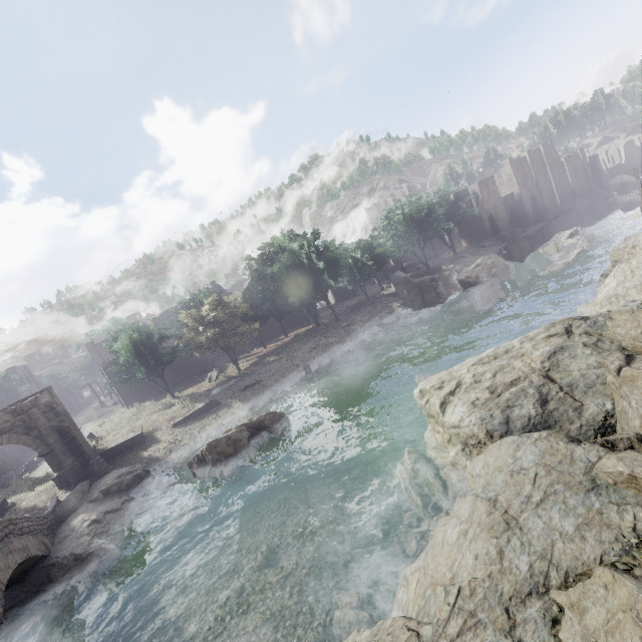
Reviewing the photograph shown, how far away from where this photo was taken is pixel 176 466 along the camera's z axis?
2098 centimetres

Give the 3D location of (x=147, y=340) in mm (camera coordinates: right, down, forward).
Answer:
(-16964, 1918, 31469)

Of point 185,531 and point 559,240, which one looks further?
point 559,240

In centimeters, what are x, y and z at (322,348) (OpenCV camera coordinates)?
(15, 280, 3253)

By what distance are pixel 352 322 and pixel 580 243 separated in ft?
89.4

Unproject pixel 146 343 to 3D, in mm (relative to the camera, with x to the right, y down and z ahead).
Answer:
(-17087, 2216, 31516)

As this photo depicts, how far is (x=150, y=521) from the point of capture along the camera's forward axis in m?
16.5

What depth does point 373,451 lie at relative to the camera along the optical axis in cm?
1520

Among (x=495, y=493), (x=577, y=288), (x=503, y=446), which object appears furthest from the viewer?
(x=577, y=288)

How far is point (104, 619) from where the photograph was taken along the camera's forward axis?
11.8m

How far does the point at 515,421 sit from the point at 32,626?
61.4 feet

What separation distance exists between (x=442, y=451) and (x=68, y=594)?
15.8 m

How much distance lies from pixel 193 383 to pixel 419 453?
31.3m

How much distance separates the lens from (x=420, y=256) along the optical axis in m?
67.9

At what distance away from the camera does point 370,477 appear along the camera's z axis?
13594mm

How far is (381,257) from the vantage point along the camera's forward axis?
153 feet

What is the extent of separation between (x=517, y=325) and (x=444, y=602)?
2160 cm

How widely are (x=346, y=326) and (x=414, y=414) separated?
20.6 metres

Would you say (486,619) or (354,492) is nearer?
(486,619)

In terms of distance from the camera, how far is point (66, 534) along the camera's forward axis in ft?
48.1

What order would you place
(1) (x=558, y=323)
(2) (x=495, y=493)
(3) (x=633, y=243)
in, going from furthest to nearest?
1. (3) (x=633, y=243)
2. (1) (x=558, y=323)
3. (2) (x=495, y=493)

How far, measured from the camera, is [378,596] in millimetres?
9391

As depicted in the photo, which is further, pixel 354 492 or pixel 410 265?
pixel 410 265
